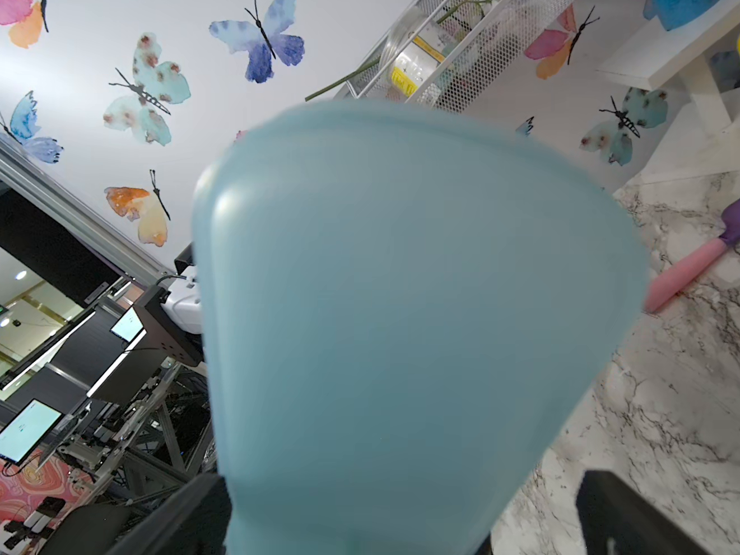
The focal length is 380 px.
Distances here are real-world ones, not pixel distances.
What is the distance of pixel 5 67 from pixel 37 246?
270 millimetres

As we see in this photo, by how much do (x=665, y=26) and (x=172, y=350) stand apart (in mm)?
688

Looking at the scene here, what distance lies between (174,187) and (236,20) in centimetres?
26.5

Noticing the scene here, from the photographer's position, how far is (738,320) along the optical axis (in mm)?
340

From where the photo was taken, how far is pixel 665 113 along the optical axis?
1.995 ft

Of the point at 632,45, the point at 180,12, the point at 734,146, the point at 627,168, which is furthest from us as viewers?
the point at 627,168

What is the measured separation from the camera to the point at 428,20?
1.308 feet

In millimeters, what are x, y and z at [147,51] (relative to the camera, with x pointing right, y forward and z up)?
(-333, 592, 316)

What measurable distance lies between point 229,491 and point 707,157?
64.7cm

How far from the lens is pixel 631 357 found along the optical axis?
15.71 inches

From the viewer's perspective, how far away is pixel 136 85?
0.607 meters

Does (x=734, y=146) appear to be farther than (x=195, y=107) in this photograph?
No

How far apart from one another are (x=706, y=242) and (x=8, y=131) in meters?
0.989

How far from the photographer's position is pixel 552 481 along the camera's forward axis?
0.378 m

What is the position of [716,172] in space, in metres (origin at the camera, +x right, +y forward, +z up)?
(0.450, 0.462, 0.127)

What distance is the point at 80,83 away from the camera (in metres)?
0.605

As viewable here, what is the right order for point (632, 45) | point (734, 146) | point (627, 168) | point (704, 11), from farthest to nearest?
point (627, 168)
point (632, 45)
point (734, 146)
point (704, 11)

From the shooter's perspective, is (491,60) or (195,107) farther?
(195,107)

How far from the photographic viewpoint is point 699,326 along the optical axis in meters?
0.364

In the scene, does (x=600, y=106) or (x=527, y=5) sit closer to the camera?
(x=527, y=5)

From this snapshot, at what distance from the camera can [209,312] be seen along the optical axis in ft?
0.267

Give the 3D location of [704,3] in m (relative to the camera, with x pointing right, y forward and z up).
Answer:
(0.377, 0.403, 0.287)

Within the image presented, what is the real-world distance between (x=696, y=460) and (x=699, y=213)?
297 mm
